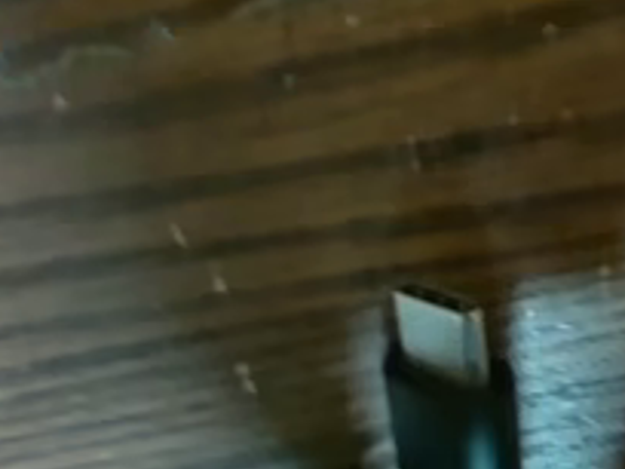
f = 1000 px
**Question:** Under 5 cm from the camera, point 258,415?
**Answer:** no

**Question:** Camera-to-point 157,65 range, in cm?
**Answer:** 7.9 cm

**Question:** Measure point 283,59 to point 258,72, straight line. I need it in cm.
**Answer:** 0.2 cm

